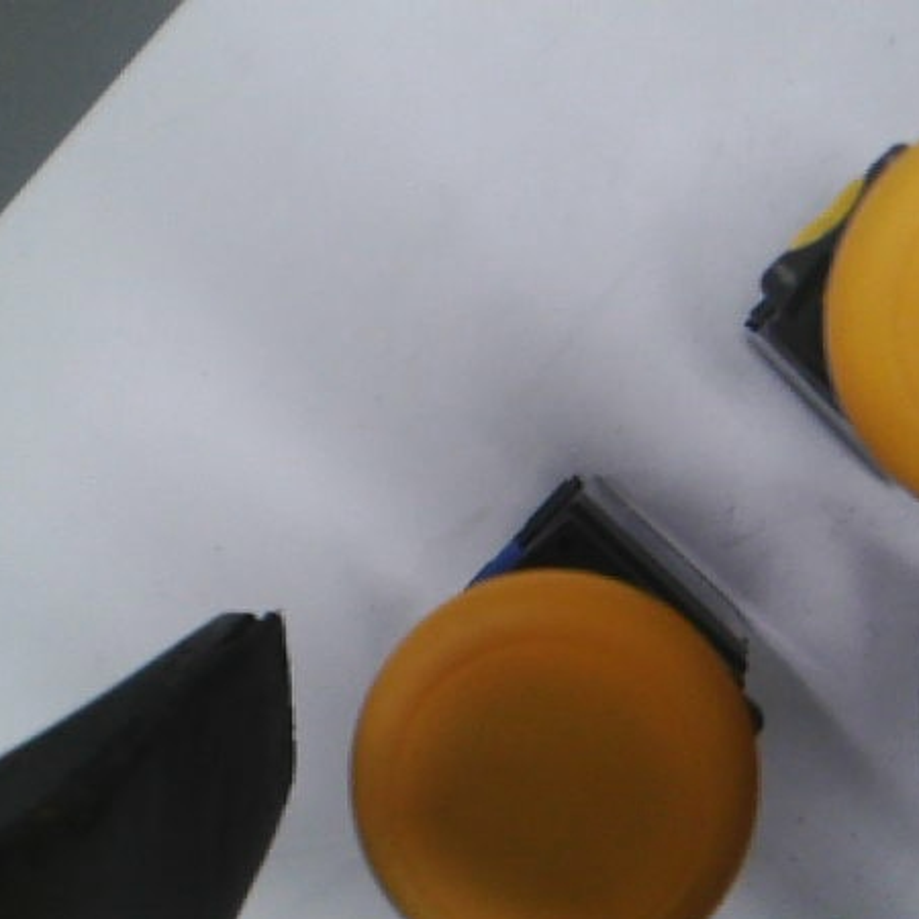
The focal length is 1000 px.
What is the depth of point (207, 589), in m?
0.17
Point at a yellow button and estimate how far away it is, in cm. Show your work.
Position in the image: (554, 750)
Opposite edges: (354, 774), (756, 774)
Span in pixels = 756 - 354 = 402 px
Real span ~ 3.7 cm
Distance = focal length * real span / span in pixels = 1000 * 3.7 / 402 = 9.2 cm
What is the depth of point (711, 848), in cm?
9.1
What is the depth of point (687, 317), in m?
0.16
